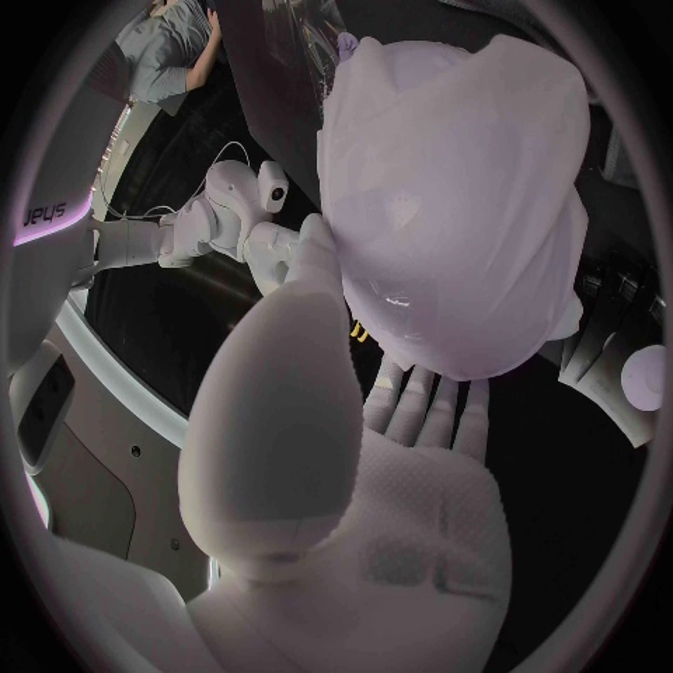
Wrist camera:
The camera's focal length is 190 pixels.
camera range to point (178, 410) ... 115.6 centimeters
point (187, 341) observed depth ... 103.2 centimeters
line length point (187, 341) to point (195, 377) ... 23.3 centimeters
